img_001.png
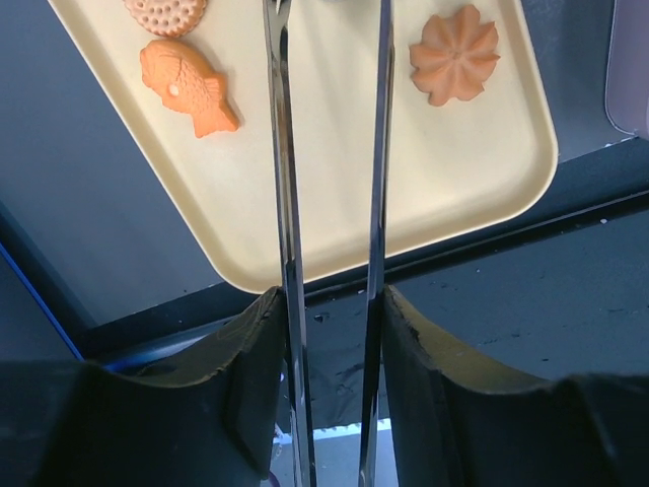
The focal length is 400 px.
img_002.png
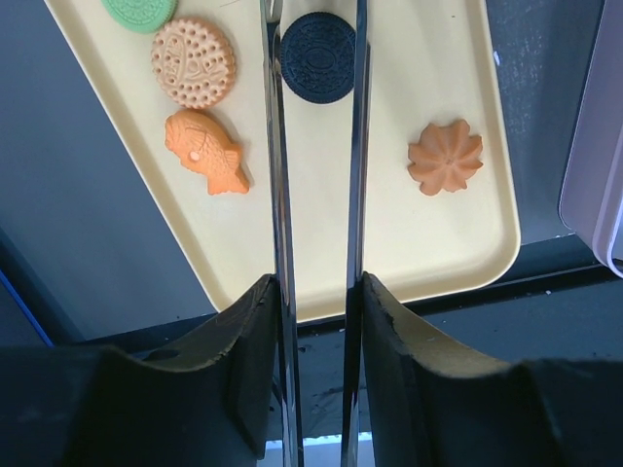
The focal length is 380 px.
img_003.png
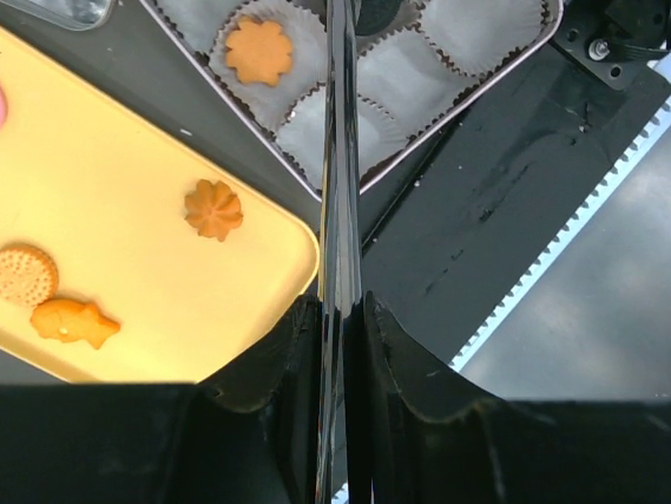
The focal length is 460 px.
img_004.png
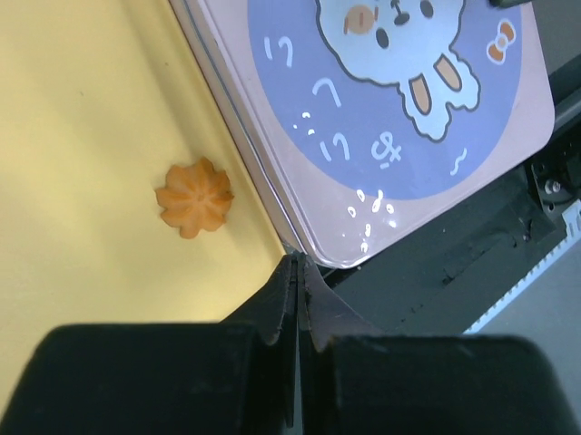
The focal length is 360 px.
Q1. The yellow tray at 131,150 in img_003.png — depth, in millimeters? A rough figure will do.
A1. Approximately 326 millimeters.

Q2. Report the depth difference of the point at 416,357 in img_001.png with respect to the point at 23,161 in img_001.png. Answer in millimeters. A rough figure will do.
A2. Approximately -207 millimeters.

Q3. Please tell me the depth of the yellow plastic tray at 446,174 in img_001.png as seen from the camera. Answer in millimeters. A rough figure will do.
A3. Approximately 225 millimeters.

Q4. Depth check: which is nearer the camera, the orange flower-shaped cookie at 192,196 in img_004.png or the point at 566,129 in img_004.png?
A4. The orange flower-shaped cookie at 192,196 in img_004.png.

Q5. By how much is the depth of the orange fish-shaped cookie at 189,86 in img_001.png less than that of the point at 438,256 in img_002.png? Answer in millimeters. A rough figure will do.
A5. 40 millimeters.

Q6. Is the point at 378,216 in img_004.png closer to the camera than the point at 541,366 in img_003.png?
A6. Yep.

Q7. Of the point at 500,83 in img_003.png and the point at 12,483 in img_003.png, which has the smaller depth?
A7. The point at 12,483 in img_003.png.

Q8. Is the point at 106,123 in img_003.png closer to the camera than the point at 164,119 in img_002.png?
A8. Nope.

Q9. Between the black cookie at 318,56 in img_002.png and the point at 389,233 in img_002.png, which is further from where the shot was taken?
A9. The point at 389,233 in img_002.png.

